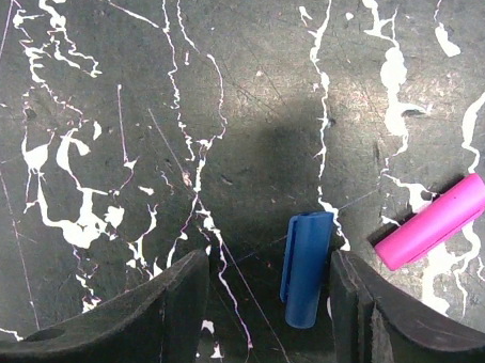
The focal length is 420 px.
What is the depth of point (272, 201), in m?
0.149
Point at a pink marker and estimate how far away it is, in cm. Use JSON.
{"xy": [463, 204], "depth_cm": 13.7}
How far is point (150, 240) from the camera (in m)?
0.152
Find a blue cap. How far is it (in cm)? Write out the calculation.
Position in the image: (310, 229)
Edge pixels: (283, 266), (324, 271)
Size in the image = sqrt((324 - 283)**2 + (271 - 266)**2) = 41 px
Real size ~ 1.5 cm
Distance from the camera = focal length * real size / size in the image = 420 * 1.5 / 41 = 15.4 cm
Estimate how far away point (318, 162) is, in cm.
14.6
